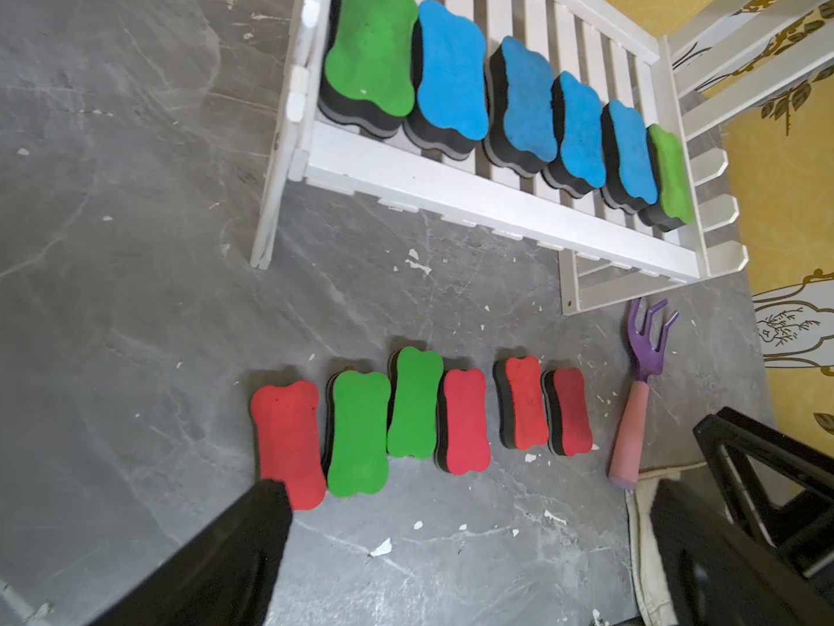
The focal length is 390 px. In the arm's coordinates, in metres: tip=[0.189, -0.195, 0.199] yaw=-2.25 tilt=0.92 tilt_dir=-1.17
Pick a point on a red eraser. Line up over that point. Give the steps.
Red eraser: at (282, 407)
Spot straight below the gripper: (315, 450)
Gap right in the picture ≈ -0.022 m
Gap up in the picture ≈ 0.024 m
Picture right, in the arm's axes = (cos(yaw), sin(yaw)) = (cos(-2.25), sin(-2.25)) = (-0.628, -0.778)
Picture up, in the arm's axes = (-sin(yaw), cos(yaw)) = (0.778, -0.628)
Move = gap right × picture right + gap up × picture up = -0.022 × (-0.628, -0.778) + 0.024 × (0.778, -0.628) = (0.032, 0.002) m
New position = tip + move = (0.189, -0.195) + (0.032, 0.002) = (0.221, -0.193) m
Distance to move = √(0.032² + 0.002²) = 0.032 m
Lined up already (within 0.02 m)? 0.032 ≥ 0.02, so no
